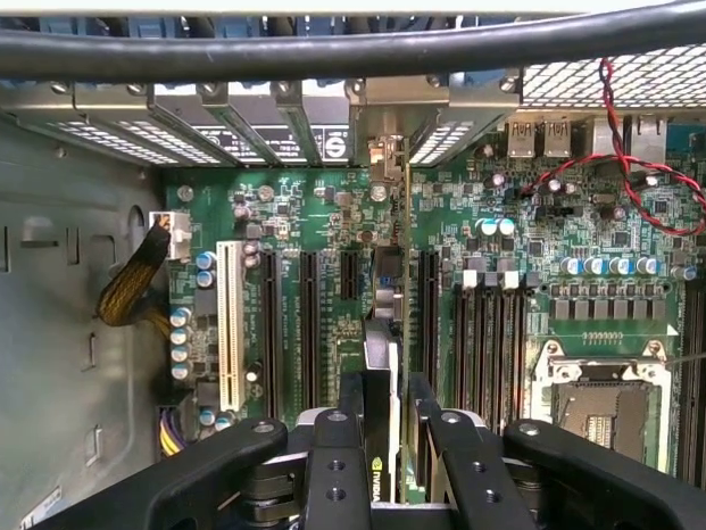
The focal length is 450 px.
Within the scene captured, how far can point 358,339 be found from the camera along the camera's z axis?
0.238m

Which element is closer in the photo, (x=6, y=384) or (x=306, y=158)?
(x=6, y=384)

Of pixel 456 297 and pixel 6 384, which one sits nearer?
pixel 6 384

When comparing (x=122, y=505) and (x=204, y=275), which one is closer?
(x=122, y=505)

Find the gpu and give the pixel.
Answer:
[381, 352]

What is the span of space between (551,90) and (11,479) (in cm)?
22.7

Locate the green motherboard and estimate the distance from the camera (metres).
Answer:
(329, 218), 0.234 metres

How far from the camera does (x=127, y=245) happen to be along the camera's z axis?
20.8cm

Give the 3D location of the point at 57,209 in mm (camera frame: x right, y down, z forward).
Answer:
(-104, -20, 156)

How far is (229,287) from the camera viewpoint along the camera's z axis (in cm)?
22.4

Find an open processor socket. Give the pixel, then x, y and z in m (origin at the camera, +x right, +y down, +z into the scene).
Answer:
(600, 406), at (0.133, 0.076, 0.239)

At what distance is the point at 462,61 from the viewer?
82 mm

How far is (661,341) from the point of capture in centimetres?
23.9

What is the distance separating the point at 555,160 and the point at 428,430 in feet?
0.572

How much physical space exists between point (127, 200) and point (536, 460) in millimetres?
197

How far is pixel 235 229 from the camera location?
0.766ft

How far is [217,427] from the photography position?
232 mm

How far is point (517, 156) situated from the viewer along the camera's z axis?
21.7 centimetres

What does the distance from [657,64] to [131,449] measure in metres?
0.262

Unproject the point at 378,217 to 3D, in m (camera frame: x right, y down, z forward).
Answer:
(0.013, -0.025, 0.234)
